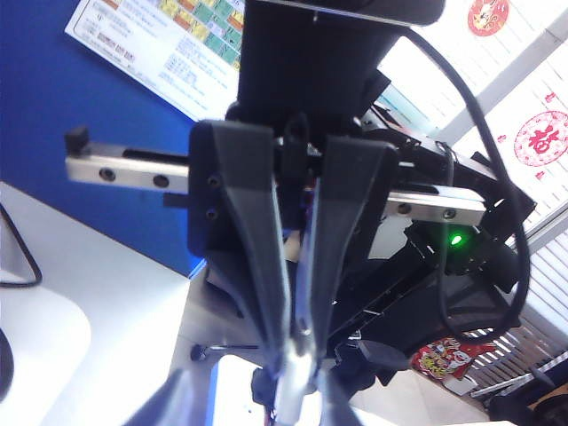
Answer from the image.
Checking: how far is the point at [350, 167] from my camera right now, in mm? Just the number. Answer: 143
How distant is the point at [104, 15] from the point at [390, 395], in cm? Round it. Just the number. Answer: 232
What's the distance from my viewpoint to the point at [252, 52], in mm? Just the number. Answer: 146
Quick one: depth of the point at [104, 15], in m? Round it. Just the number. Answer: 0.46
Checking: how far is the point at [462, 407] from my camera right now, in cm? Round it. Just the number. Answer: 280
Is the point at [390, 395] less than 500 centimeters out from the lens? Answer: Yes
